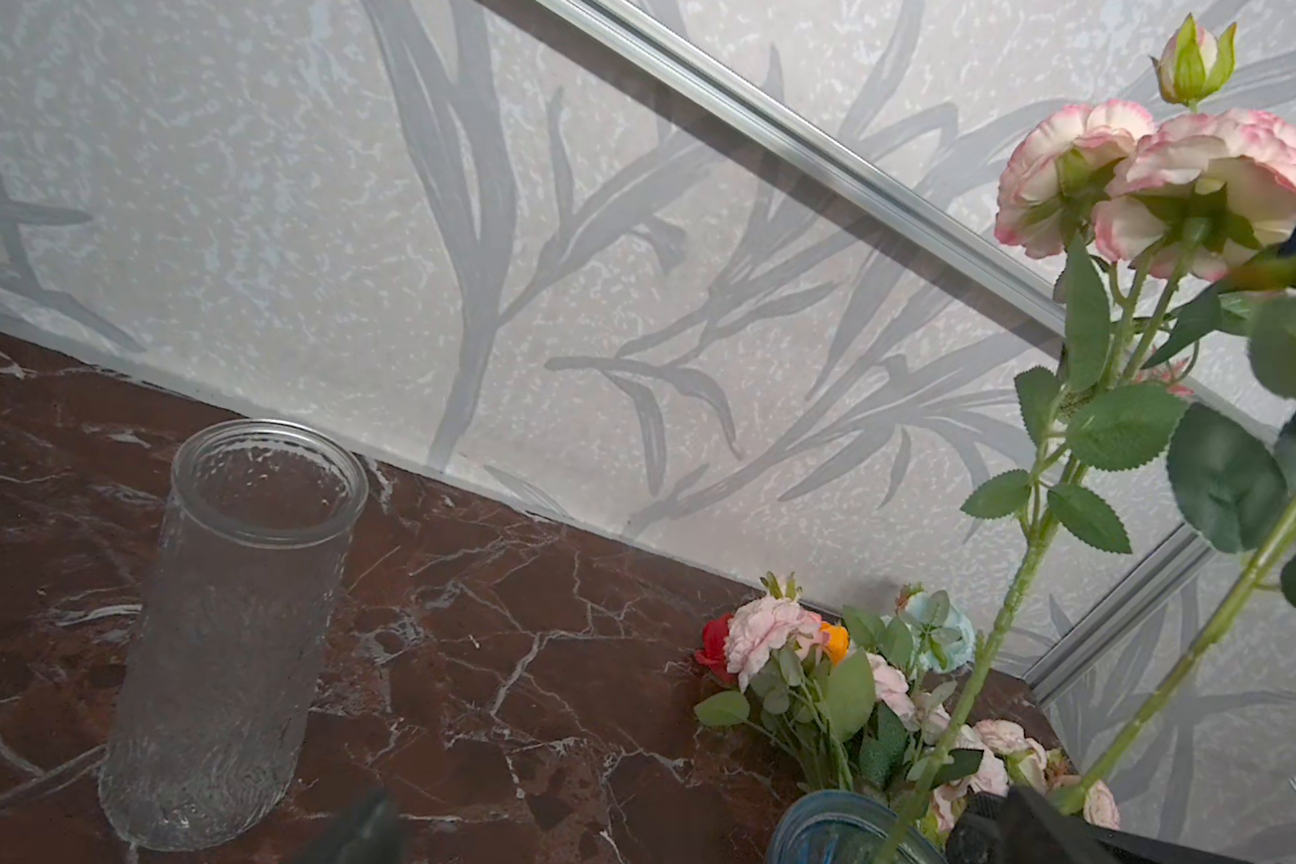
Q1. If the robot pushed the red rose near <710, 657> sideways toward the vase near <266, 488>, would it push to the right or left, as seen by the camera?
Options: left | right
A1. left

Q2. In the OpenGL convention, where the camera looks down the negative z axis, which object has the more negative z value, the pink flower near <1220, 182> or the red rose near <710, 657>?
Options: the pink flower | the red rose
A2. the red rose

Q3. Between the pink flower near <1220, 182> and the vase, which would min() with key set to pixel x return, the vase or the pink flower near <1220, 182>?
Options: the pink flower | the vase
A3. the vase

Q4. If a scanner moves across this frame right to left, which of the pink flower near <1220, 182> or the frilly pink bloom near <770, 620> gets scanned earlier?
Options: the frilly pink bloom | the pink flower
A4. the pink flower

Q5. If someone wrongly assumed the red rose near <710, 657> and the vase were equally far from the camera, would they underestimate or overestimate how big the red rose near <710, 657> is compared with the vase?
Options: underestimate | overestimate
A5. underestimate

